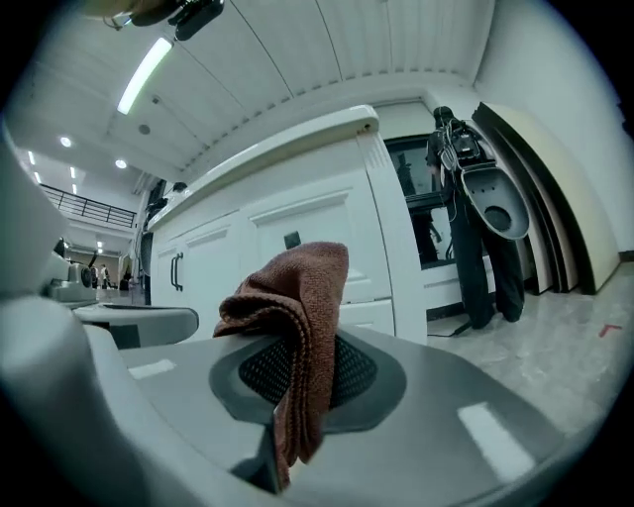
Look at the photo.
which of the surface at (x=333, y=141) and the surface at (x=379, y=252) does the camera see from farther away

surface at (x=333, y=141)

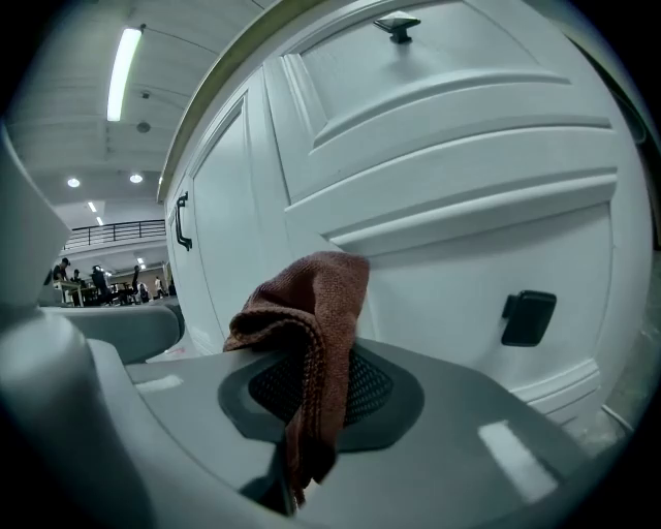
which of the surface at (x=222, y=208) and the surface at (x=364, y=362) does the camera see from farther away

surface at (x=222, y=208)

